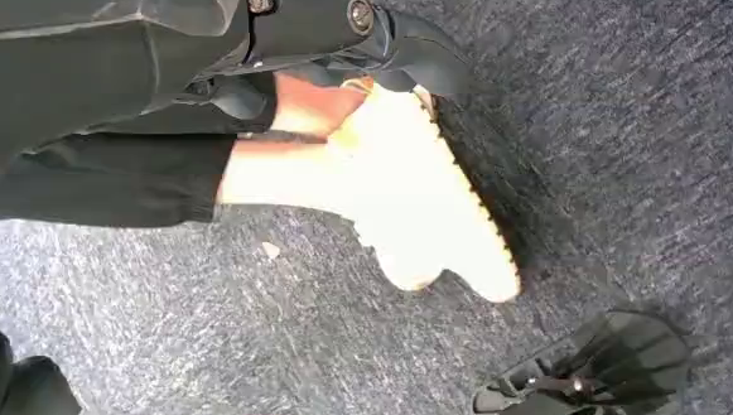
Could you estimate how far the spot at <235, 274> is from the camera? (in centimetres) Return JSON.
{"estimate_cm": 85.4}
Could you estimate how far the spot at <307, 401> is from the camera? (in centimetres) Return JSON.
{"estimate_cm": 77.9}
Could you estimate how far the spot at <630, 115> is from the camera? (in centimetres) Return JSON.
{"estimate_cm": 55.4}
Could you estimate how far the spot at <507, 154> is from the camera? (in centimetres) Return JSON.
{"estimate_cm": 61.8}
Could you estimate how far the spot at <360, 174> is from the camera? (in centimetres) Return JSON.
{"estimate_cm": 53.8}
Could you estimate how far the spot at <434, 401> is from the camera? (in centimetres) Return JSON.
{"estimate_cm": 67.1}
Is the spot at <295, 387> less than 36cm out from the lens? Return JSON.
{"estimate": false}
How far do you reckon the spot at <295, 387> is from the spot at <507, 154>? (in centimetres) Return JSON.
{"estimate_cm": 45.3}
